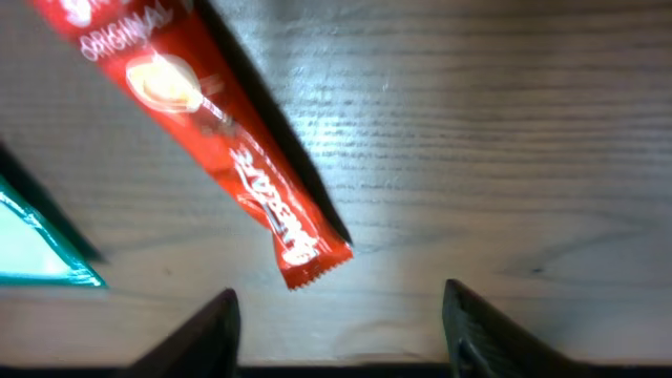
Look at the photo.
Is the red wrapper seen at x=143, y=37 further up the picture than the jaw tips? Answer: yes
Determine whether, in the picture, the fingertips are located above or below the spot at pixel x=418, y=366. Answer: above
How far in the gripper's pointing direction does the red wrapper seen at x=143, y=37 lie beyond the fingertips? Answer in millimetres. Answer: about 8 millimetres
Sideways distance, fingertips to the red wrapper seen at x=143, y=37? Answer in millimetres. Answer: left by 41 millimetres
